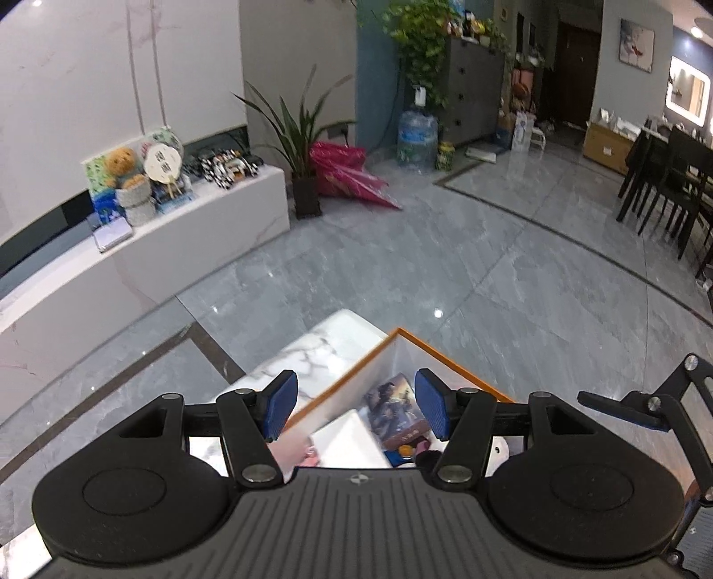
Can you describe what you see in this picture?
My gripper is above an open box of assorted items in a home with grey tiled floors, with a low white ledge holding small decorations, plants, a large water bottle and a dark dining table with chairs further back.
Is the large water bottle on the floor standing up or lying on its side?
Standing upright
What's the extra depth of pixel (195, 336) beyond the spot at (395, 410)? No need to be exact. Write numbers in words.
twenty-seven inches
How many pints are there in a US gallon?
There are eight pints in a US gallon.
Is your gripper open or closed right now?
It's open
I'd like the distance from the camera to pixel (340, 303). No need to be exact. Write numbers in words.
forty-six inches
